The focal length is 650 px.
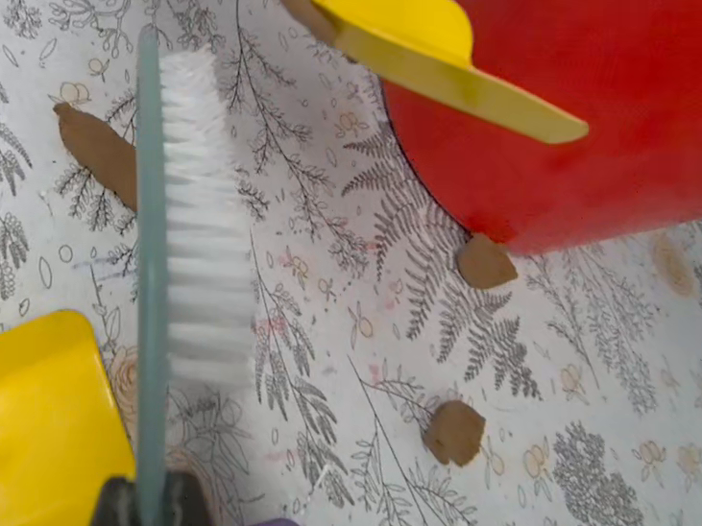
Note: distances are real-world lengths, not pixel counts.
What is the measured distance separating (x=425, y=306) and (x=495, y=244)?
0.060 metres

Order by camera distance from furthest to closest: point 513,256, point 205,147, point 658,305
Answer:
1. point 658,305
2. point 513,256
3. point 205,147

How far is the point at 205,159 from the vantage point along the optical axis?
126mm

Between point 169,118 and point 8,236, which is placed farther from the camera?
point 8,236

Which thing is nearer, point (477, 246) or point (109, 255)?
point (109, 255)

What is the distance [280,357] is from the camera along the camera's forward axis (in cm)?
29.7

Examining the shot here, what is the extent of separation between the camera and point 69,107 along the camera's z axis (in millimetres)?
252

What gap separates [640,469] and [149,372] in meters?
0.393

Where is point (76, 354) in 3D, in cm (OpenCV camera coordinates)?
(-9.4, 3.1, 21.6)

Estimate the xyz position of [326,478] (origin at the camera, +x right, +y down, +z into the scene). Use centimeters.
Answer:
(-1.5, 8.2, 29.7)

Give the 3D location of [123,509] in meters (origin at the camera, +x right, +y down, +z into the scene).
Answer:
(-0.030, 0.030, 0.086)

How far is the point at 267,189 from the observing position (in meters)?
0.318

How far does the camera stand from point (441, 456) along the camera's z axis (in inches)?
13.35

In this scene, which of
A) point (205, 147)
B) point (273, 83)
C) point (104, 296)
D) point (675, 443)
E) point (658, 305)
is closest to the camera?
point (205, 147)

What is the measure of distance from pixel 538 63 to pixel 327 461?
7.37 inches

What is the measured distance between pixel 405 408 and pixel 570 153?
0.133 metres

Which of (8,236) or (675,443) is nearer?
(8,236)

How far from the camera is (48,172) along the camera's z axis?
0.242m

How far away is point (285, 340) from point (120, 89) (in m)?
0.129

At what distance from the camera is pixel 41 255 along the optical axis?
0.761 feet

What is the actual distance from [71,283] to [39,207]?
31mm

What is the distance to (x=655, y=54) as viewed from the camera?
0.947 feet

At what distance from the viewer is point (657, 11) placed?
0.280 metres
